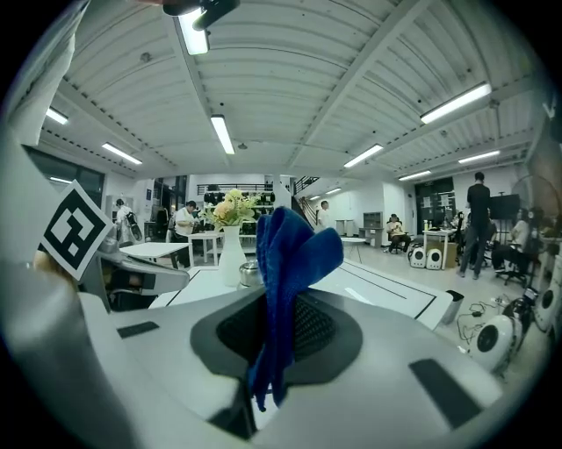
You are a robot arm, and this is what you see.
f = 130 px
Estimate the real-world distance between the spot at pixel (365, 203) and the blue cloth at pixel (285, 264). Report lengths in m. 5.12 m
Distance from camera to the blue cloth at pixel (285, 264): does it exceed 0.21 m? no
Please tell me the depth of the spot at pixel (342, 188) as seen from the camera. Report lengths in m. 4.88 m
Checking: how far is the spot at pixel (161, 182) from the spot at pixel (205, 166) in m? 1.94 m
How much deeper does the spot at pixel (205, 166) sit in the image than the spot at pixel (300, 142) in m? 0.84 m
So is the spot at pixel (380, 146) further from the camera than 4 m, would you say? no
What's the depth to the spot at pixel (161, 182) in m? 3.60 m
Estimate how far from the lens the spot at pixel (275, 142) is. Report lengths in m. 2.70 m
